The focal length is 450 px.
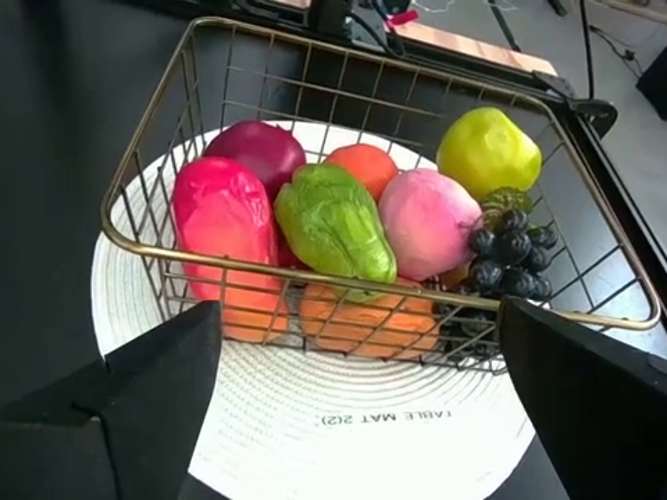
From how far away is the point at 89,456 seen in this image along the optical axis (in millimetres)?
56

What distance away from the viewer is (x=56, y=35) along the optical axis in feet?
1.532

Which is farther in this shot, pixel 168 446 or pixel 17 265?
pixel 17 265

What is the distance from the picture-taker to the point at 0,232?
0.306 m

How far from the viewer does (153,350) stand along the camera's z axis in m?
0.077

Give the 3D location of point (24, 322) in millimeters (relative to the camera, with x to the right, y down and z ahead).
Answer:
(-188, 44, 271)

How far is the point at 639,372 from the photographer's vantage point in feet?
0.226

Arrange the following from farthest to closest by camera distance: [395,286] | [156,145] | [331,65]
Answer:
1. [331,65]
2. [156,145]
3. [395,286]

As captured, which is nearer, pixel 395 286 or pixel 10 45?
pixel 395 286

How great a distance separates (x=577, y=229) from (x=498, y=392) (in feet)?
0.804

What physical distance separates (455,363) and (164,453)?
27.3cm

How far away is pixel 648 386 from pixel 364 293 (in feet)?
0.643

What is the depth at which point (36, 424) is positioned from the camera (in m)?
0.054

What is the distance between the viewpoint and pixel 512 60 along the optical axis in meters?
0.727

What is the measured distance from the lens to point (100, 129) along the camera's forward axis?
0.394 m

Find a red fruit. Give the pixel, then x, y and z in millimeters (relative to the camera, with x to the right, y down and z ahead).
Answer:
[221,210], at (-66, -23, 266)

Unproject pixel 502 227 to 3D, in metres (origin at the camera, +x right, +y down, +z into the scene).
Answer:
(0.101, -0.014, 0.270)

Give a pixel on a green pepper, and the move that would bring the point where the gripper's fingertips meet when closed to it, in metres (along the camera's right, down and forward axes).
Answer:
[332,221], offset (-0.010, -0.034, 0.153)

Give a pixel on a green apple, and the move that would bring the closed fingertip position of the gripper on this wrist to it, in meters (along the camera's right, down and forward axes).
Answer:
[487, 150], offset (0.098, -0.087, 0.208)

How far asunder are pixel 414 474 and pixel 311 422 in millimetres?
68
